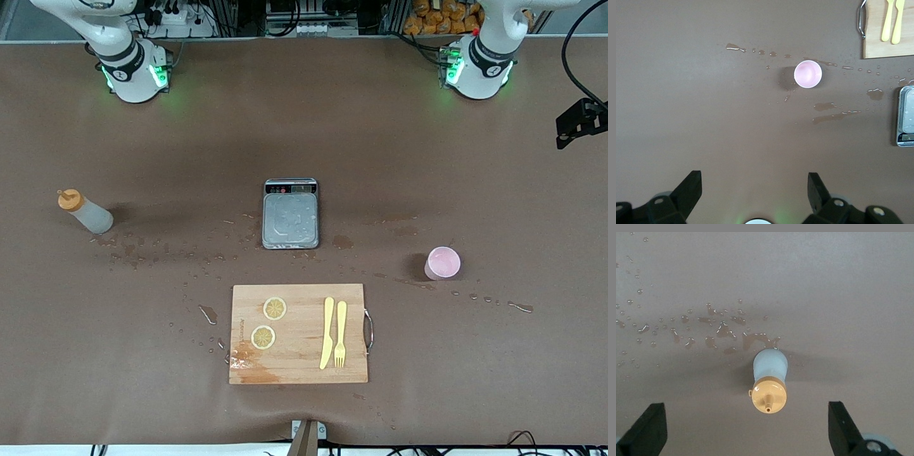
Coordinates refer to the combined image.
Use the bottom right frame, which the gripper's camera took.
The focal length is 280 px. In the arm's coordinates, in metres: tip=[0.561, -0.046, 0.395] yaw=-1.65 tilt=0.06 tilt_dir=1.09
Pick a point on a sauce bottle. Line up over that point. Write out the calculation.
Sauce bottle: pixel (769, 382)
Spot straight below the gripper: (770, 315)
Gap right in the image ≈ 0.003 m
Gap up in the image ≈ -0.080 m
Image right, in the arm's axes = (cos(yaw), sin(yaw)) = (cos(-1.65), sin(-1.65)) = (-0.079, -0.997)
Image up, in the arm's axes = (-sin(yaw), cos(yaw)) = (0.997, -0.079)
Move = gap right × image right + gap up × image up = 0.003 × (-0.079, -0.997) + (-0.080) × (0.997, -0.079) = (-0.080, 0.003) m
Target = tip + move = (0.561, -0.046) + (-0.080, 0.003) = (0.481, -0.043) m
Length of the move = √((-0.080)² + 0.003²) = 0.080 m
Lined up already (within 0.02 m)? 0.080 ≥ 0.02, so no
